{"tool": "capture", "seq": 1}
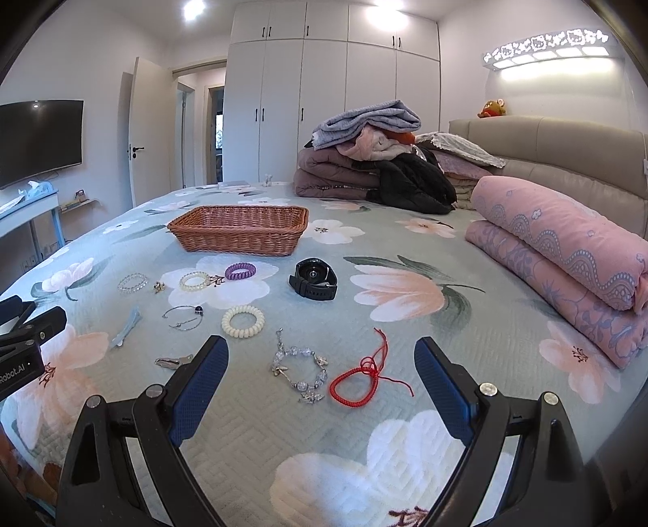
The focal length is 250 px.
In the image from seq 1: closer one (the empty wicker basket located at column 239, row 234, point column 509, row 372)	point column 509, row 372
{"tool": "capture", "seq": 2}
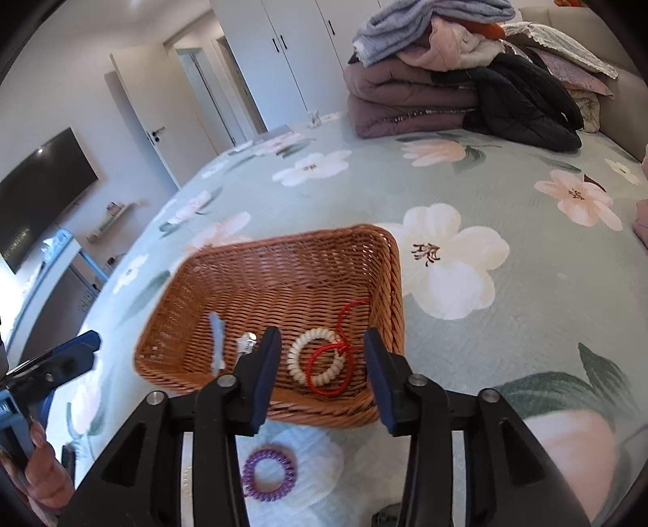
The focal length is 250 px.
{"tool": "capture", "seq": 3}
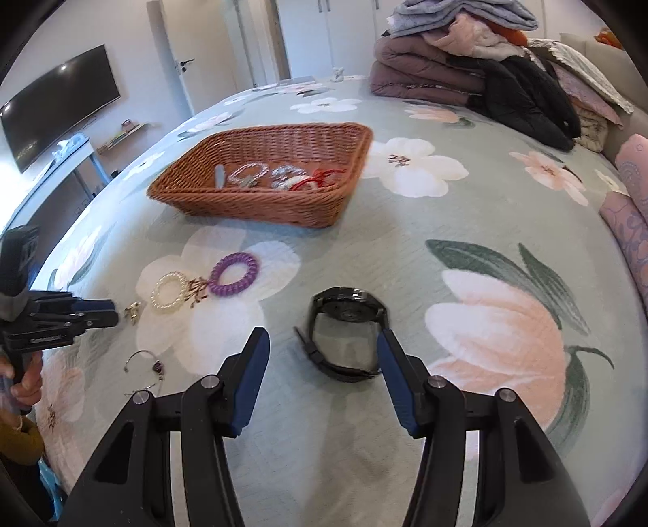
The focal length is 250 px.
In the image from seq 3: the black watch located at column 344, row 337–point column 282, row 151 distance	28.3 centimetres
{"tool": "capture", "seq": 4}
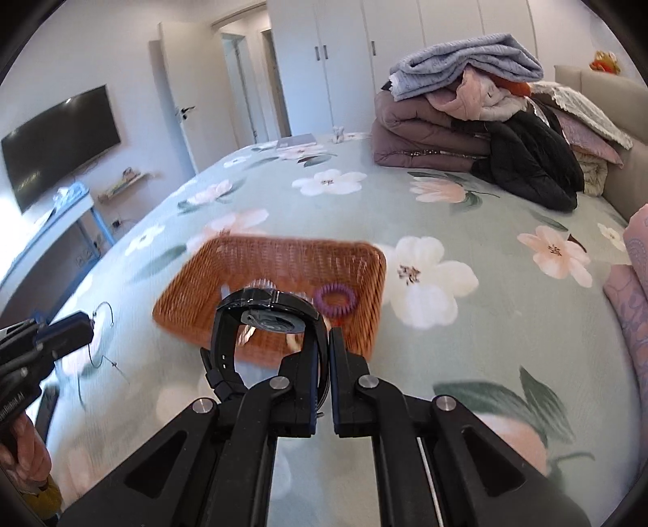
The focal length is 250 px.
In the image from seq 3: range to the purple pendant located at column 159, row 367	17.2 centimetres
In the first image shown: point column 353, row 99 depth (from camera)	185.7 centimetres
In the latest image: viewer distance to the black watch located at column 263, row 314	11.2 centimetres
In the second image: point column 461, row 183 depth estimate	34.6 centimetres
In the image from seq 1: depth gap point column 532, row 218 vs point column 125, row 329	12.3 centimetres
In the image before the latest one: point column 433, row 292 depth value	19.3 centimetres
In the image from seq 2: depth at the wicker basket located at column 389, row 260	20.0 centimetres
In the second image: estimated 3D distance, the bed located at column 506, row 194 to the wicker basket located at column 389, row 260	27.0 centimetres
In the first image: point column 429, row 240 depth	59.8 centimetres
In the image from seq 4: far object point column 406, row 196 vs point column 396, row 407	point column 406, row 196
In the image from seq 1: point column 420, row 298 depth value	34.3 centimetres
